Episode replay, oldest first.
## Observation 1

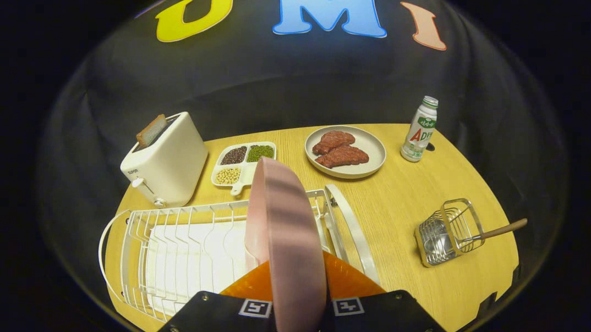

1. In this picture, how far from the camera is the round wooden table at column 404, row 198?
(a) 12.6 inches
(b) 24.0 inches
(a) 12.6 inches
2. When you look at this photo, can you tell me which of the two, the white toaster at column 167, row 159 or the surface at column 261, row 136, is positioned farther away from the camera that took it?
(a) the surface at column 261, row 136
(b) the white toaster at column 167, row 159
(a) the surface at column 261, row 136
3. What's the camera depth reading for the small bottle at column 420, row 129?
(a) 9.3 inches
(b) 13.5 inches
(b) 13.5 inches
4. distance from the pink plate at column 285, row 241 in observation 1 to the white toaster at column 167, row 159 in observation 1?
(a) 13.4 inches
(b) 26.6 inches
(a) 13.4 inches
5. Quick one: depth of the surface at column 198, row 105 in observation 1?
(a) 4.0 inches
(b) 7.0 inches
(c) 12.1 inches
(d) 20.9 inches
(d) 20.9 inches
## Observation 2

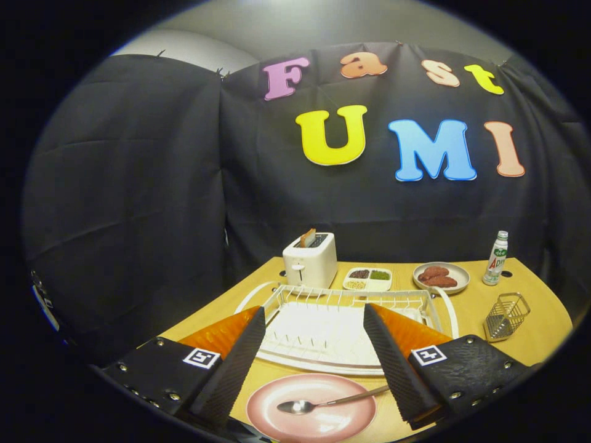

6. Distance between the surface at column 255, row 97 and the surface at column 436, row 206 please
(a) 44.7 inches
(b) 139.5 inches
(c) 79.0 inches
(a) 44.7 inches
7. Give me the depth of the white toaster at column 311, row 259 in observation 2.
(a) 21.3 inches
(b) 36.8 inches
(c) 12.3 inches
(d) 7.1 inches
(a) 21.3 inches
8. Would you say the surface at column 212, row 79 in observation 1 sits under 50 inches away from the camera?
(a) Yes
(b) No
(a) Yes
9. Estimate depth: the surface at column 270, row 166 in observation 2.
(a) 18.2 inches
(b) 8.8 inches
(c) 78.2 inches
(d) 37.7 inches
(d) 37.7 inches
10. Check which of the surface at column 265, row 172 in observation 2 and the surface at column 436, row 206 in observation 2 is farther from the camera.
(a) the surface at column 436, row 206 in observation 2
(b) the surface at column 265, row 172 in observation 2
(b) the surface at column 265, row 172 in observation 2
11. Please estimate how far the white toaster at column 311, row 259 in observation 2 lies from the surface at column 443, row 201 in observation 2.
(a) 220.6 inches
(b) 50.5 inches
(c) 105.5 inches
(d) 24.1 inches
(d) 24.1 inches
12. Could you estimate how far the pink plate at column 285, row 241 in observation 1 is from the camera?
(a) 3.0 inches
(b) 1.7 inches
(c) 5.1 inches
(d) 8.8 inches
(a) 3.0 inches
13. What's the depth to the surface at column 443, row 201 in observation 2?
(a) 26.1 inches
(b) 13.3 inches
(a) 26.1 inches
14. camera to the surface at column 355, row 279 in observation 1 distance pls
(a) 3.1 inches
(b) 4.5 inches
(a) 3.1 inches
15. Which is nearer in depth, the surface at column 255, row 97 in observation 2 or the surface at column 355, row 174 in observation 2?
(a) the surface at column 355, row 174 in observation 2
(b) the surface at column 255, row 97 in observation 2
(a) the surface at column 355, row 174 in observation 2
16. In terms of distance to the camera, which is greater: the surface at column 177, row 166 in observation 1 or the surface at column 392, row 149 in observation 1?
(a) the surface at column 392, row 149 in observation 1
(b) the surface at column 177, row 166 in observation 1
(a) the surface at column 392, row 149 in observation 1
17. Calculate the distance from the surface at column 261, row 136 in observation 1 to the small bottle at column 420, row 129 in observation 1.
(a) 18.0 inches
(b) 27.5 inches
(a) 18.0 inches
